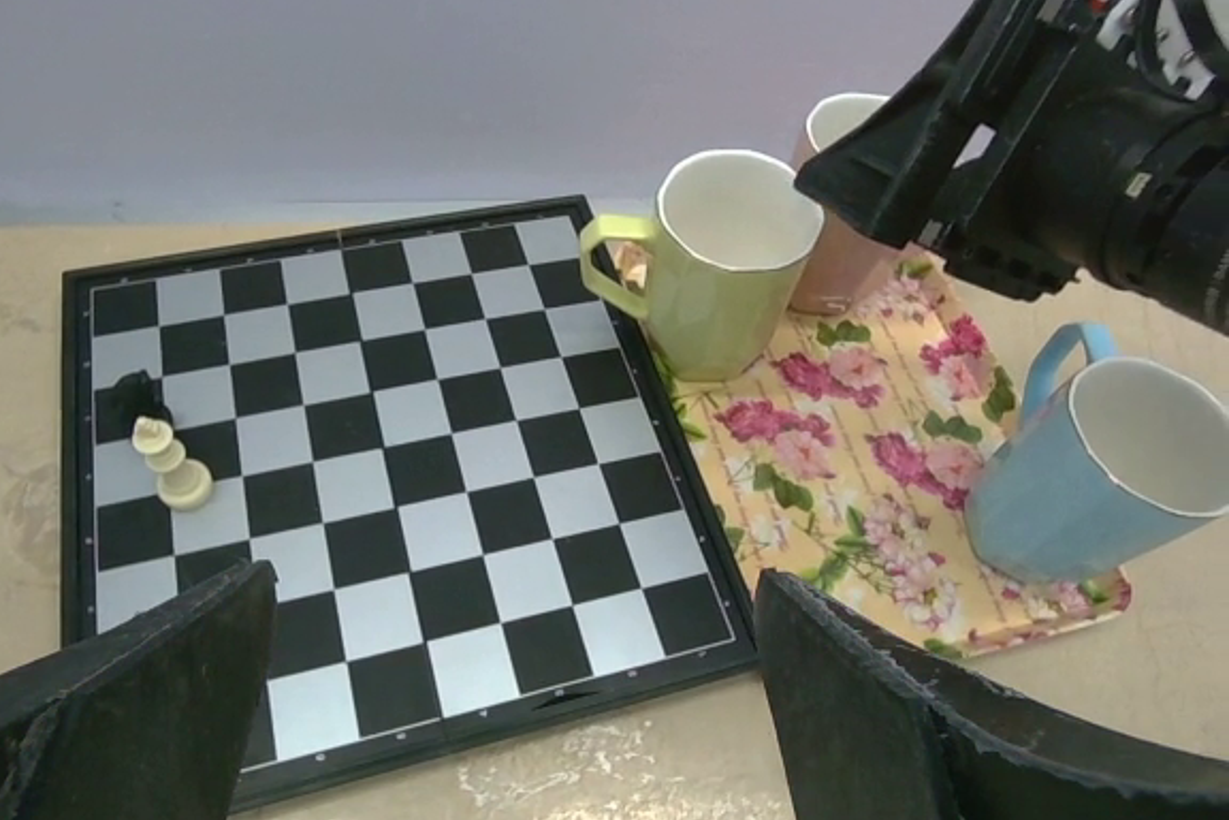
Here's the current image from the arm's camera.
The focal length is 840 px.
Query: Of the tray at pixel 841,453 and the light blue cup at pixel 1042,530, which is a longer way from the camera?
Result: the tray
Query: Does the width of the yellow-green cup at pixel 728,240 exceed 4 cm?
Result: yes
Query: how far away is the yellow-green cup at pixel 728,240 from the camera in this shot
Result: 44.5 cm
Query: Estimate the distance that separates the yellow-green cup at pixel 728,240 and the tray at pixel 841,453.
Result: 13.7 cm
